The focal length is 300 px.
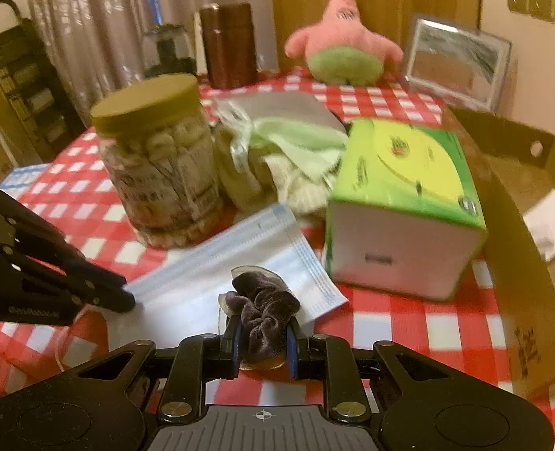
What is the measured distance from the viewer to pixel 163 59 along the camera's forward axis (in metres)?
0.583

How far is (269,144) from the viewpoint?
0.236m

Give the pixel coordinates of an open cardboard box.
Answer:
(522, 224)

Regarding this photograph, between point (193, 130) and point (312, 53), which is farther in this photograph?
point (312, 53)

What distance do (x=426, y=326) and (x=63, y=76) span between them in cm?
252.0

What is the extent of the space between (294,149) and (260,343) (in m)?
0.162

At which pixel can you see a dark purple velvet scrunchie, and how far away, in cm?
(264, 307), 14.8 cm

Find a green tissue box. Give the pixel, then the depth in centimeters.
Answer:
[407, 200], 15.6 centimeters

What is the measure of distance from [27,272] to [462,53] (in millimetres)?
692

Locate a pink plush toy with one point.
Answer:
(343, 45)

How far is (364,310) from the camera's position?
20.0 centimetres

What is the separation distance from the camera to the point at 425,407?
0.179 feet

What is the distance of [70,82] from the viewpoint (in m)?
1.629

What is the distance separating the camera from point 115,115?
17.9cm

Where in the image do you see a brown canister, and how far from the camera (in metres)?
(230, 45), 0.532 metres

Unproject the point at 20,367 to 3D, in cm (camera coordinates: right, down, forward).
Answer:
(-22.7, 12.0, 16.5)

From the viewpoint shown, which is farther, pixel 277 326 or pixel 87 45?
pixel 87 45

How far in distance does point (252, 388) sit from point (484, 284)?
7.96 inches

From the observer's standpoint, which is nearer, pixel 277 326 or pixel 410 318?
pixel 277 326

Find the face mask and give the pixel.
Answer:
(224, 271)

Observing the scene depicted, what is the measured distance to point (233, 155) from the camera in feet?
0.737

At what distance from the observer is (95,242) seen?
0.908 ft

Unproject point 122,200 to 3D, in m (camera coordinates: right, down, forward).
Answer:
(-0.136, -0.025, 0.237)
